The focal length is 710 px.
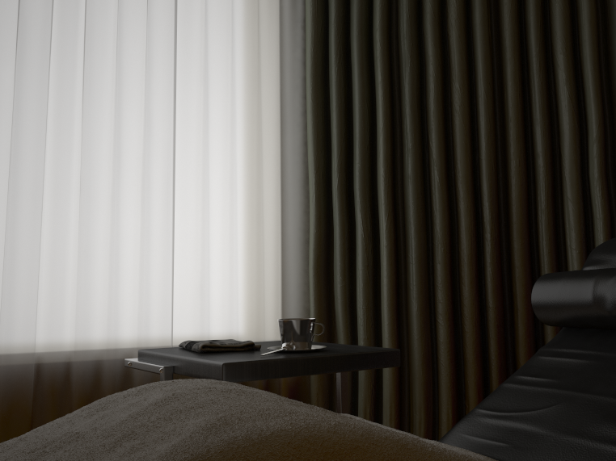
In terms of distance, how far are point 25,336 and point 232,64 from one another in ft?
4.07

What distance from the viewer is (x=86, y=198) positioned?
253 cm

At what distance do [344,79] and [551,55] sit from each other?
0.79 meters

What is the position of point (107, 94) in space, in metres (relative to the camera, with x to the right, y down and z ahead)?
(-0.73, -0.50, 2.61)

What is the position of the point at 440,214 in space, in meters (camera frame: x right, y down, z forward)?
(0.48, -0.06, 2.60)

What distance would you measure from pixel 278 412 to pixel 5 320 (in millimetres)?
1722

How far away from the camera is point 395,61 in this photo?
2.78 meters

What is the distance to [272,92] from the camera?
2.89 metres

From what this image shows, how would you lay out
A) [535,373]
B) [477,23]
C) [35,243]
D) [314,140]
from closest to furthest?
[535,373]
[35,243]
[477,23]
[314,140]

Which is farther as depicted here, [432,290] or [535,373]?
[432,290]

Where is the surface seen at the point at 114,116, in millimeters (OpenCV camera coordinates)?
(-699, -413, 2591)

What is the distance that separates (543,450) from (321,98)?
1802mm

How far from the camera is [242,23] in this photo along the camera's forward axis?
2.86m

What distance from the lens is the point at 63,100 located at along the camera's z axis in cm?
253

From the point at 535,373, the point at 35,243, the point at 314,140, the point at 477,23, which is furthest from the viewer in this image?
the point at 314,140

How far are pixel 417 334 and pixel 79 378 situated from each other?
1.18m

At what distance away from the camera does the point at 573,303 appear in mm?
1599

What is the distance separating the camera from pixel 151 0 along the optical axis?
2683 mm

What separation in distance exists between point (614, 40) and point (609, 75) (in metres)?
0.12

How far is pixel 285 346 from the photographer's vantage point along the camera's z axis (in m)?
1.76

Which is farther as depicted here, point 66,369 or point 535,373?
point 66,369

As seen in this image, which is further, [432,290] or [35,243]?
[432,290]

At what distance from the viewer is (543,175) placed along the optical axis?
2.54 meters
